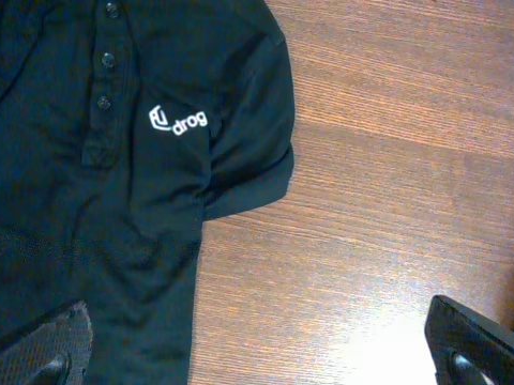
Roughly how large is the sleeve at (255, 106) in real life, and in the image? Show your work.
Physical span ~ 14.7 cm
Opposite edges: (245, 209), (263, 39)
Span in pixels = sqrt((263 - 245)**2 + (209 - 39)**2) = 171 px
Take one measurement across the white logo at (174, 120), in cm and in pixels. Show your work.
Physical span ~ 4.7 cm
Opposite edges: (150, 117), (206, 125)
Span in pixels = sqrt((206 - 150)**2 + (125 - 117)**2) = 57 px
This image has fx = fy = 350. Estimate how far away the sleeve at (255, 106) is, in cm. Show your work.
Depth = focal length * physical span / span in pixels = 350 * 14.7 / 171 = 30.1 cm
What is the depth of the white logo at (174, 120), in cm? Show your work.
Depth = focal length * physical span / span in pixels = 350 * 4.7 / 57 = 28.9 cm
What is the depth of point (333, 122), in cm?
31.5
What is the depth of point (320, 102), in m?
0.314
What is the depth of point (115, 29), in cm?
28.9
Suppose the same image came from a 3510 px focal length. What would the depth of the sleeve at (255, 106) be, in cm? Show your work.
Depth = focal length * physical span / span in pixels = 3510 * 14.7 / 171 = 301.7 cm
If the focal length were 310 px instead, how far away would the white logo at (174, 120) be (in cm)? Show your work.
Depth = focal length * physical span / span in pixels = 310 * 4.7 / 57 = 25.6 cm
